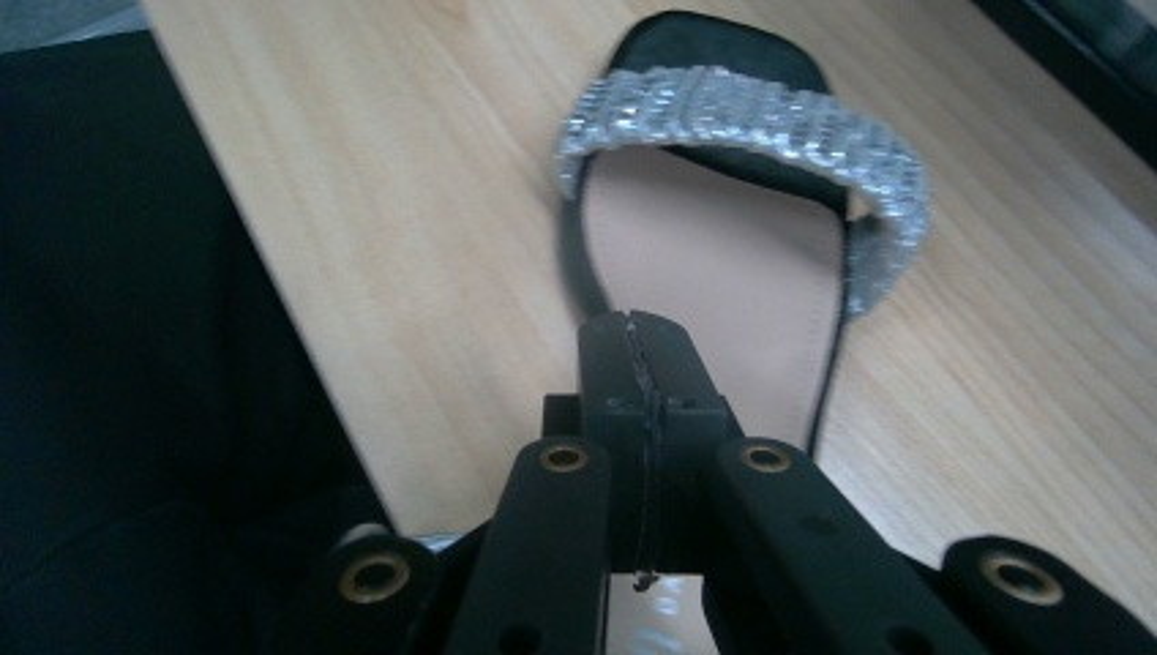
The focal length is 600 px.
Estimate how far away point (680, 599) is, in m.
0.155
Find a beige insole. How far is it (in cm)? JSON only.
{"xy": [713, 249], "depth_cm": 18.0}
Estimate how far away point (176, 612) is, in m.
0.165
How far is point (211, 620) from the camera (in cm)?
17.0
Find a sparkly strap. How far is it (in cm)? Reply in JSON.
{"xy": [699, 105], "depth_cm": 15.0}
